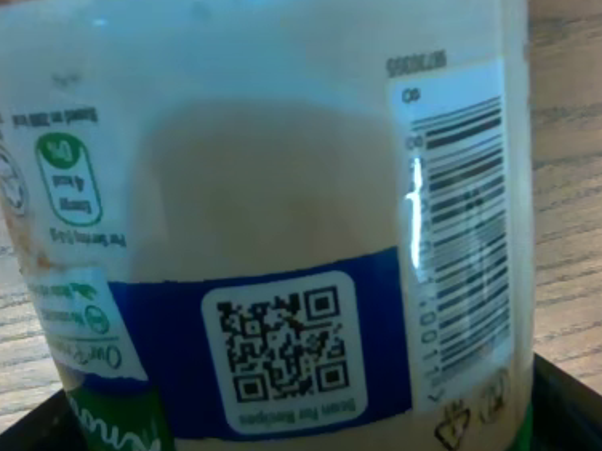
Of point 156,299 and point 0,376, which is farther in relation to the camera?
point 0,376

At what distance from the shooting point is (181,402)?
0.058m

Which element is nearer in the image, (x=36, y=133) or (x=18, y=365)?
(x=36, y=133)

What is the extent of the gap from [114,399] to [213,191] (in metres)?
0.028

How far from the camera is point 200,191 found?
5.3 centimetres

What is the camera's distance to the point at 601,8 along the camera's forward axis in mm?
103

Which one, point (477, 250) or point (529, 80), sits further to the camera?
point (529, 80)

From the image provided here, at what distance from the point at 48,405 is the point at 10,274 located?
5.0 cm

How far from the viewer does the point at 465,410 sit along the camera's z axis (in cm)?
6.3

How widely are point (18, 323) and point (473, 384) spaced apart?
100mm

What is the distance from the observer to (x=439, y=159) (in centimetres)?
5.6

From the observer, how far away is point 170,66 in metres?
0.050

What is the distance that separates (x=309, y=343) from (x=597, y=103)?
90mm

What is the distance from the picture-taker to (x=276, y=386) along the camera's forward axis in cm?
5.7

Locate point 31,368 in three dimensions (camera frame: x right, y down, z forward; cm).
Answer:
(-6.2, 3.3, 12.0)

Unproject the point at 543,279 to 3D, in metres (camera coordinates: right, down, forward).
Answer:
(0.056, 0.012, 0.121)

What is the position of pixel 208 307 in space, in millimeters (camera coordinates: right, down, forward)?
(-10, 9, 55)

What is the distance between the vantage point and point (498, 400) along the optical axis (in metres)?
0.066

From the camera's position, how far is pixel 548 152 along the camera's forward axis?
112mm
